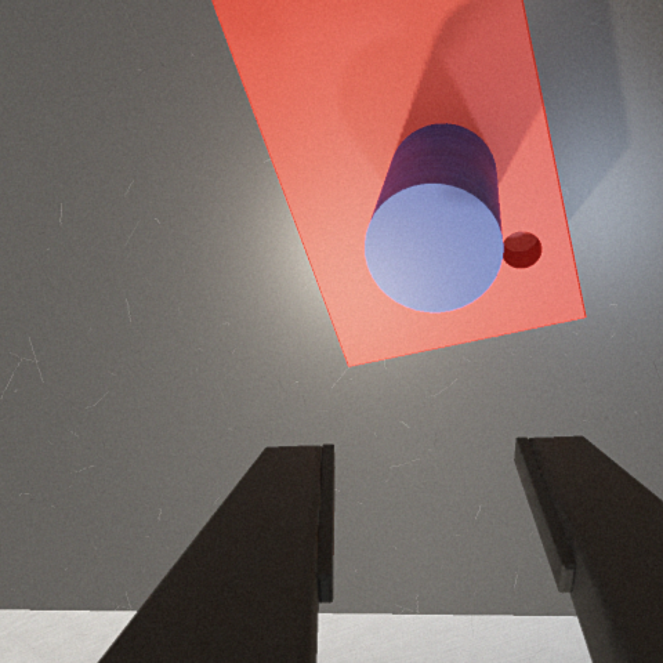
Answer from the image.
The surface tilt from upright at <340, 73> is 90°.
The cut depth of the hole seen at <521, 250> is 1.3 centimeters.
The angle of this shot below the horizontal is 60°.
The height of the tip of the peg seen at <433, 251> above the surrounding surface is 5.1 centimeters.
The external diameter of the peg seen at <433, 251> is 2.9 centimeters.
